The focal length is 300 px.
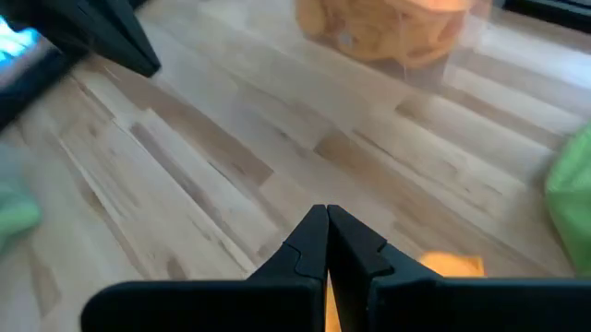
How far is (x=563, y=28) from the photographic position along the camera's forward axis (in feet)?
1.054

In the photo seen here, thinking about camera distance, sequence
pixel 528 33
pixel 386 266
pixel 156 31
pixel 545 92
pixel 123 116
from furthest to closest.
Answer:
pixel 156 31 > pixel 123 116 > pixel 528 33 > pixel 545 92 > pixel 386 266

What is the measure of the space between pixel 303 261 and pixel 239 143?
1.049 feet

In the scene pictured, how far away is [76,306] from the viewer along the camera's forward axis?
336 mm

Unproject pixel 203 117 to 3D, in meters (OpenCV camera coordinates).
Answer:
(-0.131, -0.067, 0.404)

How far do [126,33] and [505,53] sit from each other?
0.367 meters

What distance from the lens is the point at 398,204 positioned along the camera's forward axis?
11.54 inches

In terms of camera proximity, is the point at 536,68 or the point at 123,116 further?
the point at 123,116

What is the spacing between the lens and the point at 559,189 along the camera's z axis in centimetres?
23.3

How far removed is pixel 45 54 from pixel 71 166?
0.837 ft

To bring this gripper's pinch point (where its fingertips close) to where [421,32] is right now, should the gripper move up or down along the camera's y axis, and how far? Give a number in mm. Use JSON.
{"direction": "up", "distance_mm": 148}

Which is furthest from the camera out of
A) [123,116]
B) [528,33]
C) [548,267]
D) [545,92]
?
[123,116]

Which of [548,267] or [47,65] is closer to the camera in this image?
[548,267]

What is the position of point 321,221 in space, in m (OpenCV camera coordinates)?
(0.006, 0.016, 0.089)

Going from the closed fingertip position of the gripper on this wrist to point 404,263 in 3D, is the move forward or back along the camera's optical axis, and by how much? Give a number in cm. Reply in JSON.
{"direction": "back", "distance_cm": 4.4}

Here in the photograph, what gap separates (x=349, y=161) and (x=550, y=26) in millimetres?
268

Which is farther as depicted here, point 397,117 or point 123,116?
point 123,116

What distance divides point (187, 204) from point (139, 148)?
0.412ft

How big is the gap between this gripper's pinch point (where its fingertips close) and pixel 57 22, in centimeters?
20.5

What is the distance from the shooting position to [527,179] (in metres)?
0.272

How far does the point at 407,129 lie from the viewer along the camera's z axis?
0.323 metres

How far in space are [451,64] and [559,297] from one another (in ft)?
1.188

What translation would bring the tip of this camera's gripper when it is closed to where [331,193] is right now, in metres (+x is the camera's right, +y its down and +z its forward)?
(0.022, 0.009, 0.206)

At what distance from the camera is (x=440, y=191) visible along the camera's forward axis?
0.288 m

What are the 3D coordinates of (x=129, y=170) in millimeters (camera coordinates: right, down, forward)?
(-229, 4, 400)

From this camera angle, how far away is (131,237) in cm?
35.5

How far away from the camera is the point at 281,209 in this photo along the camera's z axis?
0.322 m
